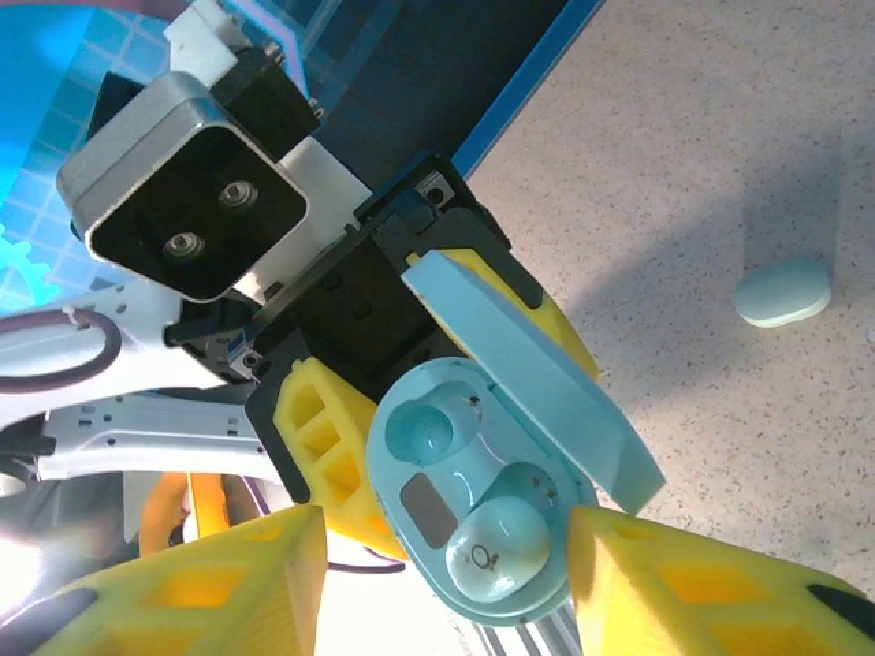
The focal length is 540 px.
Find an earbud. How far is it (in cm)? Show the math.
Location: (499, 547)
Edge pixels: (454, 581), (541, 515)
Apparent size = √((541 − 454)² + (581 − 515)²) = 109 px
Actual size ≈ 2.1 cm
Depth = focal length × actual size / apparent size = 540 × 2.1 / 109 = 10.4 cm
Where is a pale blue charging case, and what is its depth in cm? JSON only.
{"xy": [506, 422], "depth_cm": 11.1}
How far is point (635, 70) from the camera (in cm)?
55.5
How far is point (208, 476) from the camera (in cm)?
84.6
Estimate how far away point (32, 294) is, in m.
0.620
